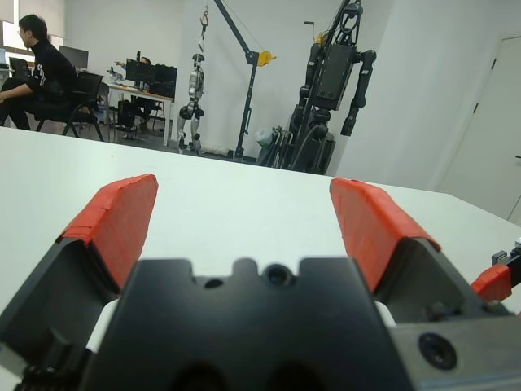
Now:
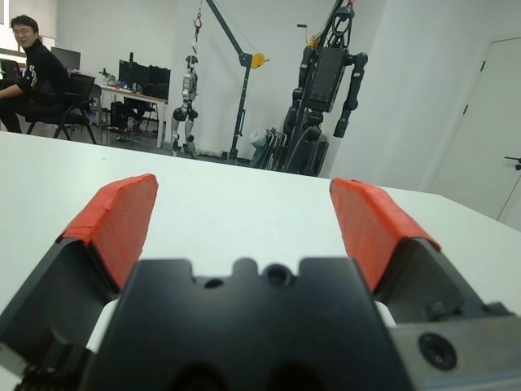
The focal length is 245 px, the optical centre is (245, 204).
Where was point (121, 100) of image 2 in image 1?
[128, 98]
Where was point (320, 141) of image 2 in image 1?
[327, 139]
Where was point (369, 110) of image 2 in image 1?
[377, 108]
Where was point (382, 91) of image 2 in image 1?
[390, 89]
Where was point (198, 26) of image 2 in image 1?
[204, 24]
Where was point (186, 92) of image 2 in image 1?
[192, 90]
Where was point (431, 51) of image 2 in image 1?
[440, 48]
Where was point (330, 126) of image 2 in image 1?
[337, 124]
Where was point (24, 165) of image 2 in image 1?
[33, 162]
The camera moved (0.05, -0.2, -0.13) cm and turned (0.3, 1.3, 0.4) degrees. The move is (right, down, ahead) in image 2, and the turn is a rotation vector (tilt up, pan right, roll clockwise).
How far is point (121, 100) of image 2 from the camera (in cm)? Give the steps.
Same point in image 1: (128, 98)
Lens distortion: small
With the camera's turn undone = (128, 98) rotated by (-0.3, -1.3, -0.4) degrees = (121, 99)
Shift in y = 99 - 100 = -1 px, too small to triangulate
Estimated depth ≈ 333.1 cm
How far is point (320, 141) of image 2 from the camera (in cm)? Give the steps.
Same point in image 1: (327, 139)
Lens distortion: small
With the camera's turn undone = (327, 139) rotated by (-0.3, -1.3, -0.4) degrees = (320, 140)
Shift in y = 140 - 141 = -1 px, too small to triangulate
Estimated depth ≈ 212.0 cm
